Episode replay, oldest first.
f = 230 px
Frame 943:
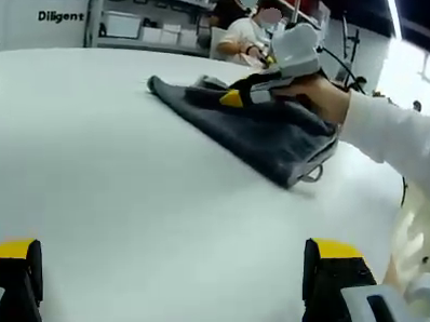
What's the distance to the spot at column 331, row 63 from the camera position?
Looks like 493.1cm.

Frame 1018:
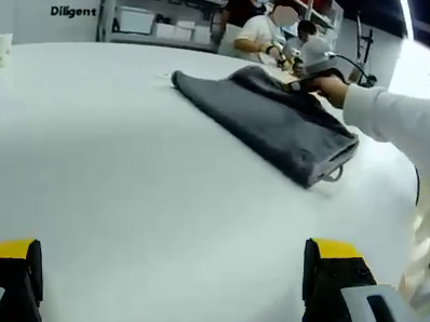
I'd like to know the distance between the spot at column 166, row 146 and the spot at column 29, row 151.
It comes to 14.9cm.

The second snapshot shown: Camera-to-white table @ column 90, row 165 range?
Estimated at 18.6cm.

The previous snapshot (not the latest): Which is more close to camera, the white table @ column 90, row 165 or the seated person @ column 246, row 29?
Should be the white table.

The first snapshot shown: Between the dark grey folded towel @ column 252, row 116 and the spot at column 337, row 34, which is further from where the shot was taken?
The more distant is the spot at column 337, row 34.

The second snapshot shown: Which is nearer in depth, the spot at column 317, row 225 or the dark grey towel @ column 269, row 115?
Closer: the spot at column 317, row 225

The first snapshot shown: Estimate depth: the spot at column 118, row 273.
That's 12.2cm.

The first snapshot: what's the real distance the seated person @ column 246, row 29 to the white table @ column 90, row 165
Roughly 179.9cm in a straight line.

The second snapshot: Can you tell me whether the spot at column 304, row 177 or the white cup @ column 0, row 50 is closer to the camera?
Going with the spot at column 304, row 177.

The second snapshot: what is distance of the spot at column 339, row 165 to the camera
It's roughly 32.9cm from the lens.

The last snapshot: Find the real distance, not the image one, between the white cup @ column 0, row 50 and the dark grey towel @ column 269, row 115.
They're about 63.3cm apart.

